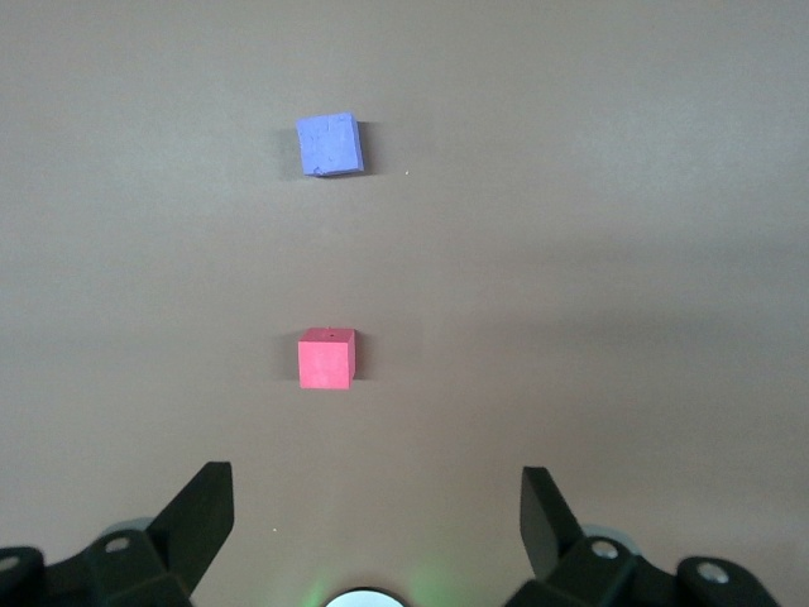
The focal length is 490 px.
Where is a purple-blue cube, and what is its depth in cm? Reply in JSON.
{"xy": [330, 138], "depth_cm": 52.8}
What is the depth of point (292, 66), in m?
0.563
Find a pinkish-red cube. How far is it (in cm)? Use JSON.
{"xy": [324, 348], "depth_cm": 57.8}
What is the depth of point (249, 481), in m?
0.685
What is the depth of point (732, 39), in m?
0.550
